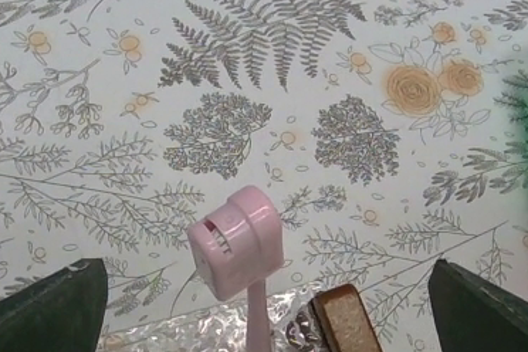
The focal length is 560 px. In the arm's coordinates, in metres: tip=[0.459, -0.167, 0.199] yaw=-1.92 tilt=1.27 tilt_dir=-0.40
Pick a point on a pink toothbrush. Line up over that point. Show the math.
Pink toothbrush: pixel (236, 243)
Going straight down, the gripper lands at: (269, 273)
Offset right in the picture ~ -0.011 m
Offset up in the picture ~ 0.003 m
Picture right, in the arm's axes = (cos(yaw), sin(yaw)) = (cos(-1.92), sin(-1.92)) = (-0.342, -0.940)
Picture up, in the arm's axes = (-sin(yaw), cos(yaw)) = (0.940, -0.342)
Move = offset right * picture right + offset up * picture up = -0.011 * (-0.342, -0.940) + 0.003 * (0.940, -0.342) = (0.007, 0.009) m
New position = tip + move = (0.459, -0.167) + (0.007, 0.009) = (0.466, -0.158) m
Distance to move = sqrt(0.007**2 + 0.009**2) = 0.011 m
Lined up to begin with (within 0.02 m)? 0.011 < 0.02, so yes
